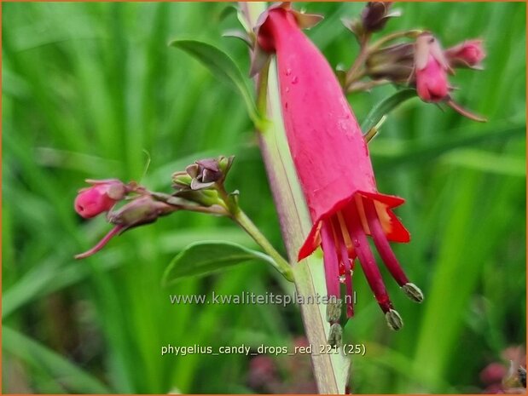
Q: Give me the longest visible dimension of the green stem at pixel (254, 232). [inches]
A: Looks like 0.7 in.
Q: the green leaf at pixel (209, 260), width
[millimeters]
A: 5 mm, roughly.
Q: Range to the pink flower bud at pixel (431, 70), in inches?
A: The camera is 6.1 in from the pink flower bud at pixel (431, 70).
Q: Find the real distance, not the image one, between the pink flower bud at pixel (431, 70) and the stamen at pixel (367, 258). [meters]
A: Looks like 0.032 m.
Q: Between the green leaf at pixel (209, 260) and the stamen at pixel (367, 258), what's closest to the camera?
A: the stamen
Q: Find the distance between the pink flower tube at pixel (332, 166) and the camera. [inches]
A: Maybe 5.6 in.
